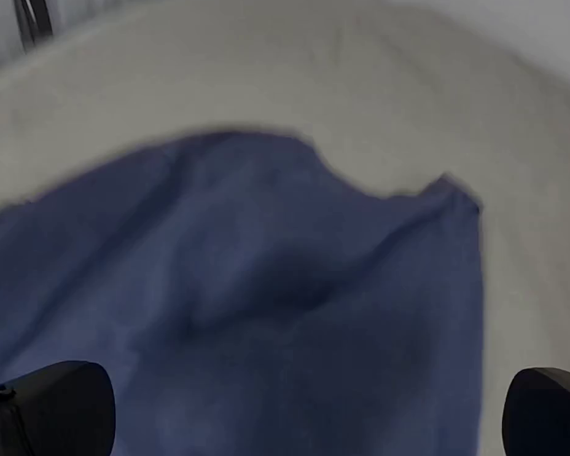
**Question:** Going by depth from the camera, is the surface at (46,176) the nearer one relative to the surface at (552,103)?
(A) Yes
(B) No
**Answer:** (A)

**Question:** which is nearer, the surface at (527,42) or the surface at (120,50)
(A) the surface at (120,50)
(B) the surface at (527,42)
**Answer:** (A)

**Question:** 300 millimeters — is the surface at (429,85) closer than that to the camera?
(A) Yes
(B) No
**Answer:** (B)

**Question:** For this image, determine the depth of the surface at (363,188).
(A) 283 millimeters
(B) 460 millimeters
(C) 745 millimeters
**Answer:** (A)

**Question:** Depth of the surface at (148,55) from the viewer?
(A) 537 millimeters
(B) 375 millimeters
**Answer:** (B)

**Question:** The surface at (148,55) is how far from the surface at (46,176)?
(A) 493 millimeters
(B) 326 millimeters
(C) 215 millimeters
(D) 142 millimeters
**Answer:** (C)

**Question:** how far is it the surface at (120,50) to the surface at (527,42)
(A) 671 millimeters
(B) 1391 millimeters
(C) 466 millimeters
(D) 966 millimeters
**Answer:** (D)

